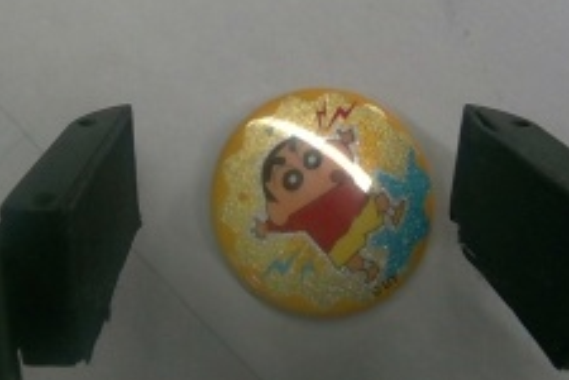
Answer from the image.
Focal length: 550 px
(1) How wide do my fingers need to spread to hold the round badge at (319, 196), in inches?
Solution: 1.7 in
